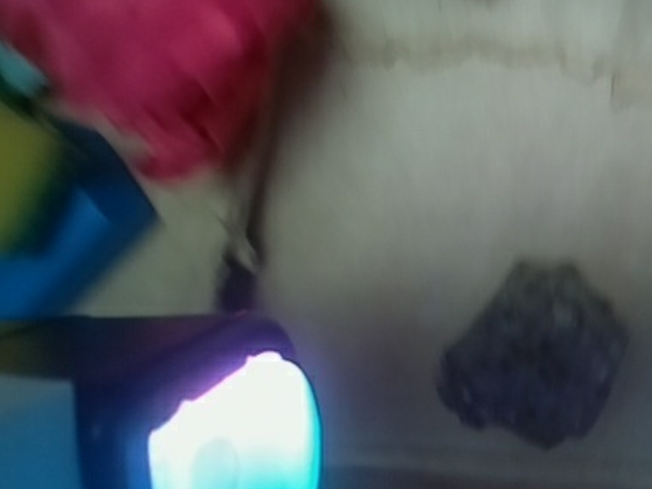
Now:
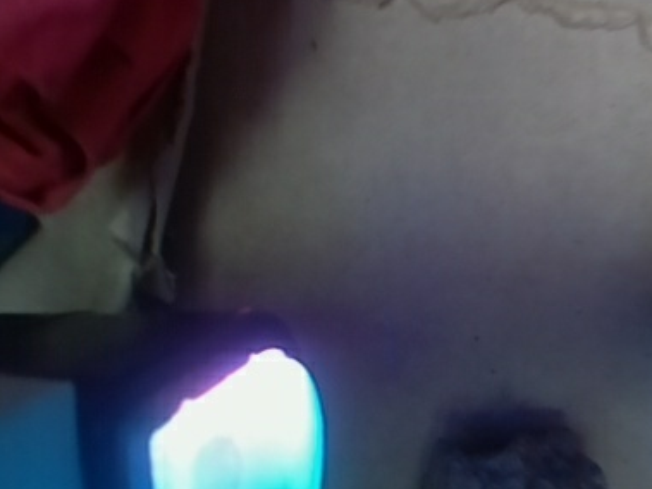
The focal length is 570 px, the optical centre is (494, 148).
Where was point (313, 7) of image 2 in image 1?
[343, 72]
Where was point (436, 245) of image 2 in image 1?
[437, 227]
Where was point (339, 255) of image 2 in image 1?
[370, 241]
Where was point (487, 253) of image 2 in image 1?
[474, 231]
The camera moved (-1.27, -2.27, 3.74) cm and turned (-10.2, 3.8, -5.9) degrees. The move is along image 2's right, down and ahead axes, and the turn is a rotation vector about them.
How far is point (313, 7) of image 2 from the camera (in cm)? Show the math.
In image 1: (343, 72)
Lens distortion: small
With the camera's turn undone = (343, 72) rotated by (10.2, -3.8, 5.9) degrees = (309, -56)
Parallax in y = -56 - 7 = -63 px
Pixels from centre = -56 - 148 = -204 px
Depth = (focal length * move down - pixels from centre * move ahead) / parallax = (570 * (-2.27) - (-204) * 3.74) / (-63) = (-1293.9 - (-762.96)) / (-63) = -530.94 / (-63) = 8.4 cm
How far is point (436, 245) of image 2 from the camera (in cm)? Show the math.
In image 1: (437, 227)
Lens distortion: small
With the camera's turn undone = (437, 227) rotated by (10.2, -3.8, 5.9) degrees = (396, 117)
Parallax in y = 117 - 245 = -128 px
Pixels from centre = 117 - 148 = -31 px
Depth = (focal length * move down - pixels from centre * move ahead) / parallax = (570 * (-2.27) - (-31) * 3.74) / (-128) = (-1293.9 - (-115.94)) / (-128) = -1177.96 / (-128) = 9.2 cm
